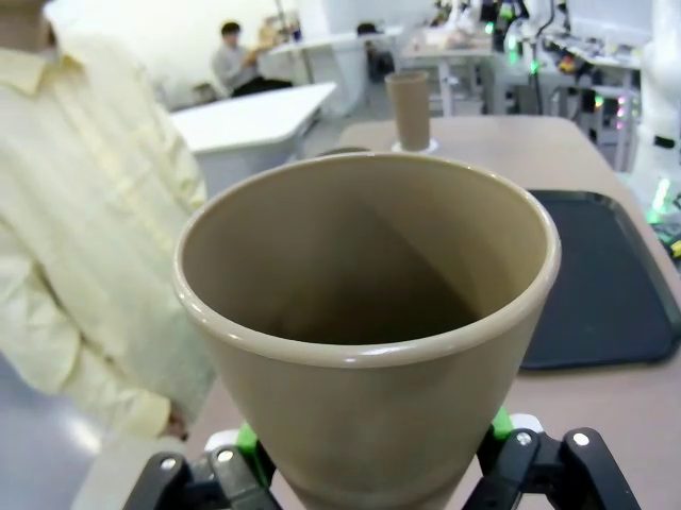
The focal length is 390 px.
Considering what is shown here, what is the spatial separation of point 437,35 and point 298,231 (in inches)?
83.42

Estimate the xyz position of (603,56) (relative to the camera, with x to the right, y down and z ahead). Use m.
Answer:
(1.517, -1.183, 1.638)

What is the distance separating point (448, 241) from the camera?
11.2 centimetres

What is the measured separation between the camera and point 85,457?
1230mm

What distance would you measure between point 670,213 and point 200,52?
5299 millimetres

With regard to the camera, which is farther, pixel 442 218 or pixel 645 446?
pixel 645 446

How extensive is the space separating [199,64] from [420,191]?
5.484m

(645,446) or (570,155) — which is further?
(570,155)

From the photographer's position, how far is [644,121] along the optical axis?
63.4 centimetres

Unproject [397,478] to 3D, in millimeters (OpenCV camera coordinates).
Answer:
(13, 50, 79)

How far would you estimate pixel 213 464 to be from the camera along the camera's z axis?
8.7 centimetres

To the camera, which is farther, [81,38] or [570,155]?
[570,155]

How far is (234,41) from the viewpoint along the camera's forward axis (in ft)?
9.734

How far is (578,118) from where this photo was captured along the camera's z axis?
2.020m

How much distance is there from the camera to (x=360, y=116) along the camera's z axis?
153.67 inches

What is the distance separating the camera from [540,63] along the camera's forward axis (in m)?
1.717

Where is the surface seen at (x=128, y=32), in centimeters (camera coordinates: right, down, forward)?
(-296.5, -320.3, 415.4)

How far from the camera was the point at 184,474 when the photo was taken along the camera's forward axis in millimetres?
83

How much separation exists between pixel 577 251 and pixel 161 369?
672 mm

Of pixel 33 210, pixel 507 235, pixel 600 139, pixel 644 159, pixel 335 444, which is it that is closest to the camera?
pixel 335 444

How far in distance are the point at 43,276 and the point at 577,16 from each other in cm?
264.5

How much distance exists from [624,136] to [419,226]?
9.516 ft

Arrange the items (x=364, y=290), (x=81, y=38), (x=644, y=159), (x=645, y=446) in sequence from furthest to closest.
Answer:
1. (x=644, y=159)
2. (x=81, y=38)
3. (x=645, y=446)
4. (x=364, y=290)
